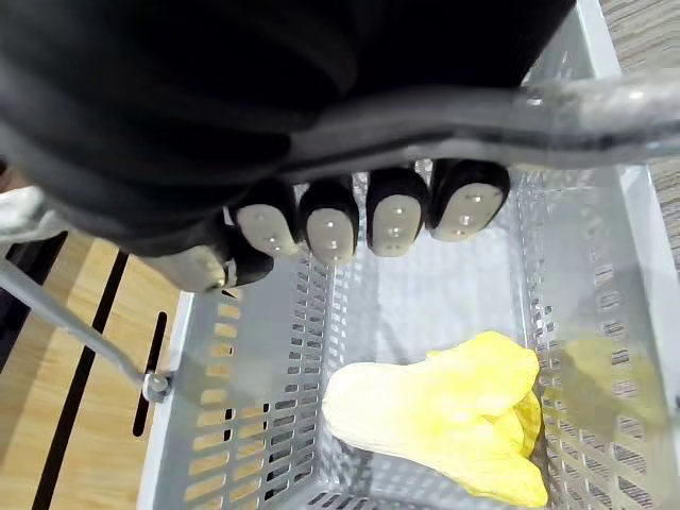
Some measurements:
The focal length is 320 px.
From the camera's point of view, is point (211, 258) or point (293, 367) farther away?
Point (293, 367).
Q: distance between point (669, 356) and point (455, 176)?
0.096 m.
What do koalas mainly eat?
Koalas mainly eat eucalyptus leaves.
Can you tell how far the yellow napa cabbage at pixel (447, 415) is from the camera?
0.233 m.
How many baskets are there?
There is one basket.
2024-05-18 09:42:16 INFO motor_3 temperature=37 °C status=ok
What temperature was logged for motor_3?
37 °C
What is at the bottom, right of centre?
A yellow, leafy-looking vegetable with a pale base
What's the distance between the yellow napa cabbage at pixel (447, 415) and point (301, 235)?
0.205 m.
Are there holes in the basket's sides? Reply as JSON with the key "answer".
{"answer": "yes"}
